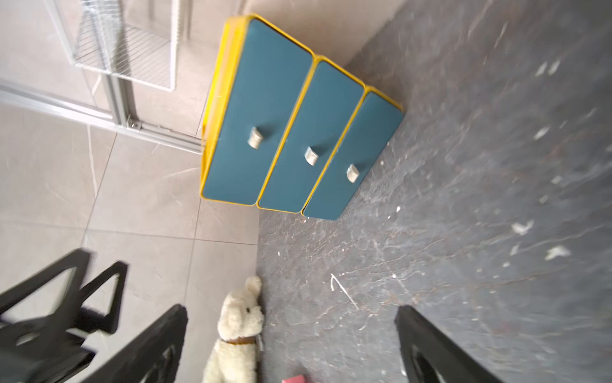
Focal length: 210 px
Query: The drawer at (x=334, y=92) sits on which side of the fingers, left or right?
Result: It's right for the drawer at (x=334, y=92).
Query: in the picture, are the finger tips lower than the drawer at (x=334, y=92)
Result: Yes.
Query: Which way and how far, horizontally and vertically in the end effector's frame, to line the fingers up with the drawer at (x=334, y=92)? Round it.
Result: Shift 2 inches to the right and 3 inches up.
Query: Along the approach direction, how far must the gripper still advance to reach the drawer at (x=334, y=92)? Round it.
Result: That'd be 8 inches.
